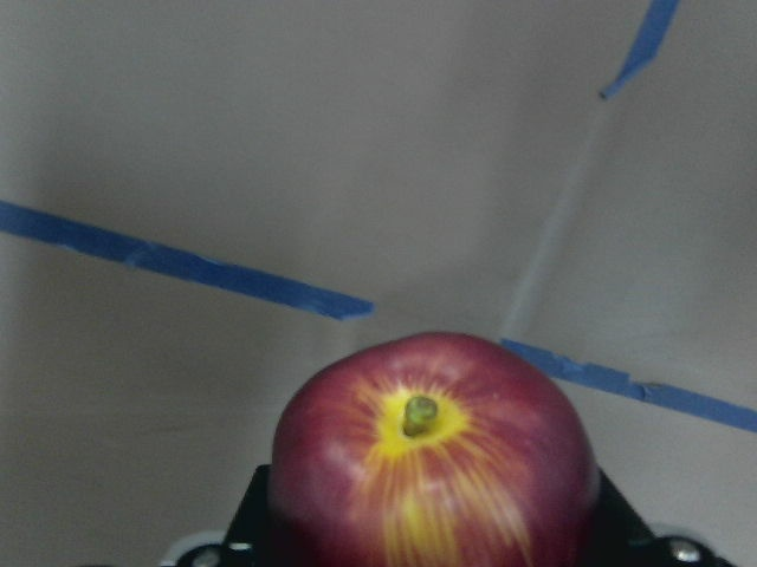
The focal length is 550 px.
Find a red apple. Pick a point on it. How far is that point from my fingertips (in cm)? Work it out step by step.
Where the fingertips would meet: pixel (424, 482), depth ≈ 16.0 cm
Red apple: pixel (429, 451), depth ≈ 12.5 cm
Ahead = object depth - fingertip depth = 12.5 - 16.0 = -3.5 cm
Right of the fingertips ≈ -0.1 cm
Down from the fingertips ≈ -2.0 cm
Straight-line distance = sqrt(ahead^2 + right^2 + down^2) = sqrt((-3.5)^2 + (-0.1)^2 + (-2.0)^2) = 4.0 cm
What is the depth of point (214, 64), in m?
0.152
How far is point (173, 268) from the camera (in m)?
0.167
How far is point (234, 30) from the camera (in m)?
0.151
